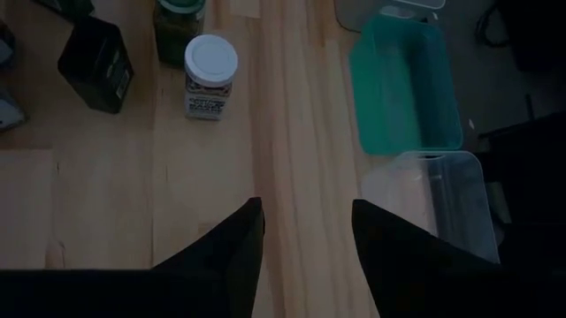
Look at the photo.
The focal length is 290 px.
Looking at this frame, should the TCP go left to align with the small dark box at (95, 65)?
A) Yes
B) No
A) Yes
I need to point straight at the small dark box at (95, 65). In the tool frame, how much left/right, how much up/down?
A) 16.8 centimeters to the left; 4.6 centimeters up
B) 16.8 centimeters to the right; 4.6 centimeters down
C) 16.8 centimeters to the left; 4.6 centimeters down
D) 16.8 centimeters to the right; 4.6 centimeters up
A) 16.8 centimeters to the left; 4.6 centimeters up
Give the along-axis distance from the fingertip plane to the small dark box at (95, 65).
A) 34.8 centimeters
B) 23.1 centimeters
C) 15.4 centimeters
C) 15.4 centimeters
